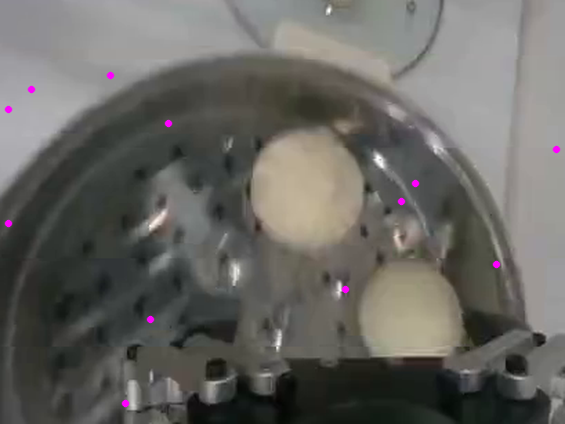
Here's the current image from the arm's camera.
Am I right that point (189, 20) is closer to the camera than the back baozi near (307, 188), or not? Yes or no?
No
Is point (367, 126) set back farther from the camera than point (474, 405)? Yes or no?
Yes
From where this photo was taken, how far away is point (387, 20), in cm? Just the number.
53.2
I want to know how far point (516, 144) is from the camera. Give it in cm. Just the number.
55.6
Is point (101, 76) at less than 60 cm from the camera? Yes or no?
Yes
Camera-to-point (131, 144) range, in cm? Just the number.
27.6
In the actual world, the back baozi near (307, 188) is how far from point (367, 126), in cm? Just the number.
5.5
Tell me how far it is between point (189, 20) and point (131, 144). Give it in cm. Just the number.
25.0
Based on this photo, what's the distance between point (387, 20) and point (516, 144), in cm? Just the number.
23.0
